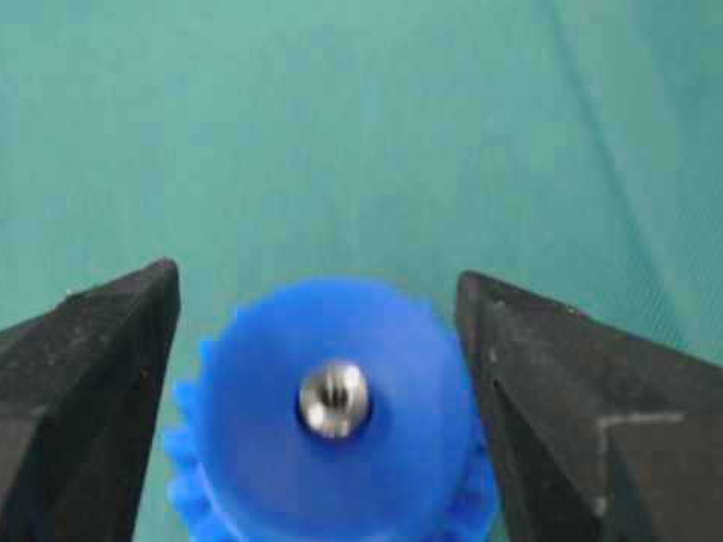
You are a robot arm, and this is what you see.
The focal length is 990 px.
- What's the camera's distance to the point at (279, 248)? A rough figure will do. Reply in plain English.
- I'd estimate 237 millimetres.
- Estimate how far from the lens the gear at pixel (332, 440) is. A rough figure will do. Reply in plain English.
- 168 millimetres, roughly.
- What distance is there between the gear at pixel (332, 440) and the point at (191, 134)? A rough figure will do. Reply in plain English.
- Roughly 113 millimetres in a straight line.
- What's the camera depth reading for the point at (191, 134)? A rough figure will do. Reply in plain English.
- Looks like 252 millimetres.
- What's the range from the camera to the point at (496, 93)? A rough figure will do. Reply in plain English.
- Around 258 millimetres.
